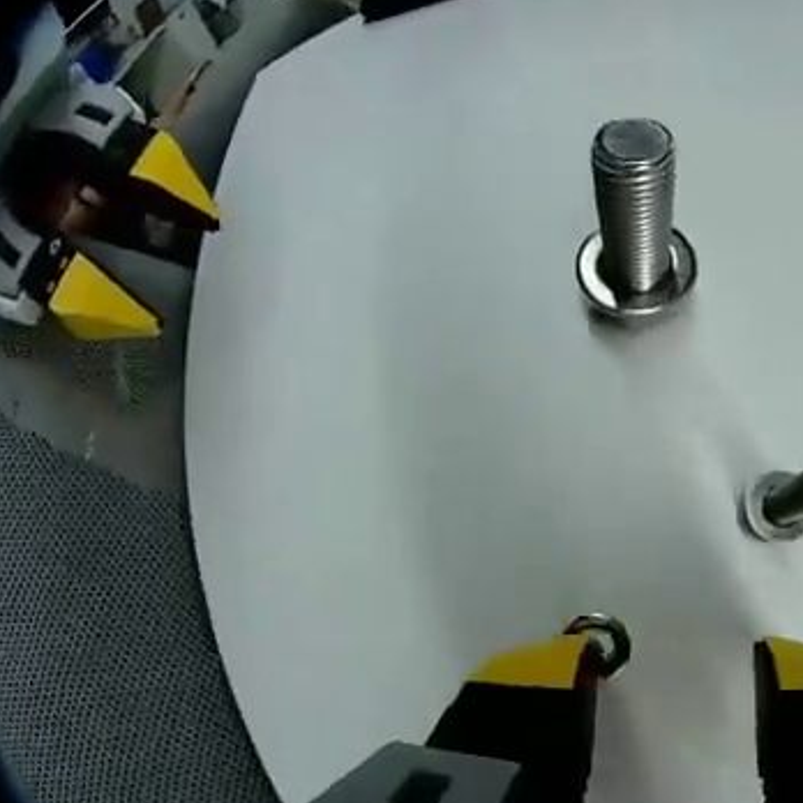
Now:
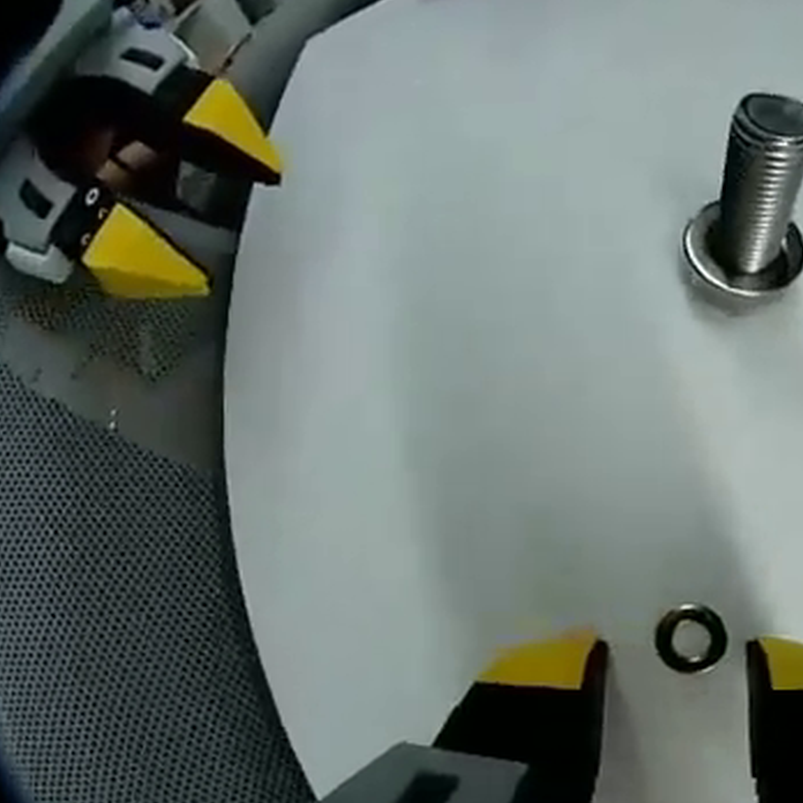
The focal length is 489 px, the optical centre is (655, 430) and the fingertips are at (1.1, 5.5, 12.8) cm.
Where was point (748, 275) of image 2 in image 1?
[643, 294]
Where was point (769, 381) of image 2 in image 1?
[665, 395]
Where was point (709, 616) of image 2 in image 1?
[614, 624]
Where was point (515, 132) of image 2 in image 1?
[440, 163]
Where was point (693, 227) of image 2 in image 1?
[585, 252]
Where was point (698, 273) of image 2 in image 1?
[589, 295]
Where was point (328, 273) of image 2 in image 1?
[275, 306]
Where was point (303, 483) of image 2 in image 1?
[262, 509]
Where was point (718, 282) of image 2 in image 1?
[609, 303]
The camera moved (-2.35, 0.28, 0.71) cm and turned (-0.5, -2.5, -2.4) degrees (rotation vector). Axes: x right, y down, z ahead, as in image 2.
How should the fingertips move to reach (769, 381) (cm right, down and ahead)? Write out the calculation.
Match in image 1: (665, 395)
Lens distortion: small
Corrected for the turn = (665, 395) rotated by (0.5, 2.5, 2.4) degrees = (688, 392)
Disparity in x = 688 − 769 = -81 px
Pixels from centre = 688 − 655 = 33 px
Depth = (focal length × move right − pixels from centre × move ahead) ÷ disparity = (489 × (-2.35) − 33 × 0.71) ÷ (-81) = (-1149.15 − 23.43) ÷ (-81) = -1172.58 ÷ (-81) = 14.5 cm
Right of the camera = (x − centre x) × depth ÷ focal length = (769 − 655) × 14.5 ÷ 489 = 3.4 cm
Down from the camera = (y − centre y) × depth ÷ focal length = (381 − 430) × 14.5 ÷ 489 = -1.5 cm
From the fingertips = (right, down, depth) − fingertips = (3.4, -1.5, 14.5) − (1.1, 5.5, 12.8) = (2.3, -7.0, 1.7) cm
Between the fingers? no
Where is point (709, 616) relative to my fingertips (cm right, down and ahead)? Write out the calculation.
Match in image 1: (614, 624)
Lens distortion: too large to triangulate
Estimated depth ≈ 12.6 cm
Right of the camera ≈ 1.5 cm
Down from the camera ≈ 5.1 cm
From the fingertips = (right, down, depth) − fingertips = (1.5, 5.1, 12.6) − (1.1, 5.5, 12.8) = (0.4, -0.4, -0.2) cm
Between the fingers? yes
